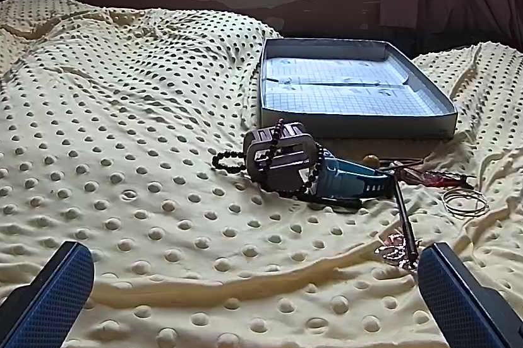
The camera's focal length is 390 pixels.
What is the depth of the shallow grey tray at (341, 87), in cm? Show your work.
Physical span ≈ 27.4 cm
Opposite edges: (259, 87), (439, 89)
Span in pixels = sqrt((439 - 259)^2 + (89 - 87)^2) = 180 px
Depth = focal length * physical span / span in pixels = 390 * 27.4 / 180 = 59.4 cm
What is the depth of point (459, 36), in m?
1.273
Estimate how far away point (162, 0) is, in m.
1.394
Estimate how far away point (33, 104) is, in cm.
36.0
